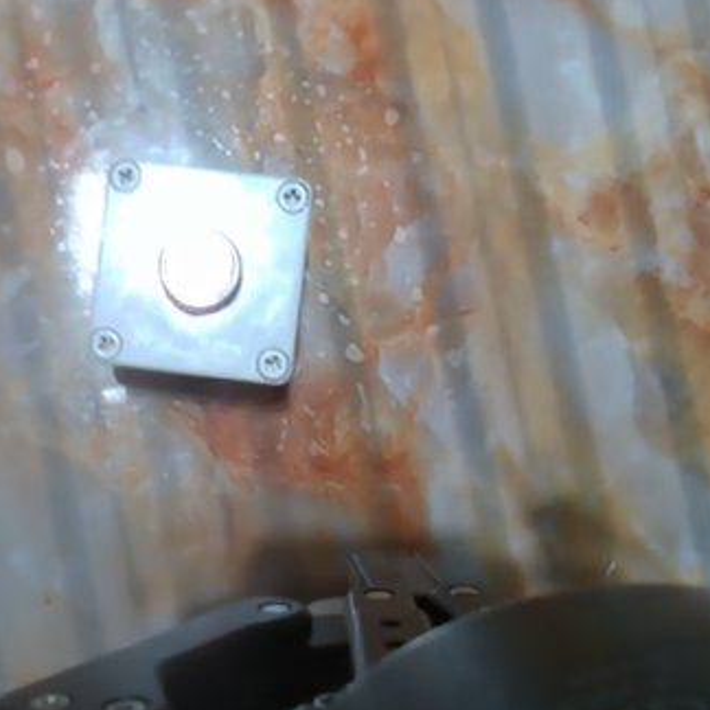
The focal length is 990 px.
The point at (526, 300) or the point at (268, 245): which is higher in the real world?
point at (268, 245)
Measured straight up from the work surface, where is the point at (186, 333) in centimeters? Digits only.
9
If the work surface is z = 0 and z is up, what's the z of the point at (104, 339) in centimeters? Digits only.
8
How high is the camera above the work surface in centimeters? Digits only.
44
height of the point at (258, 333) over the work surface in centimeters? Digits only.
9
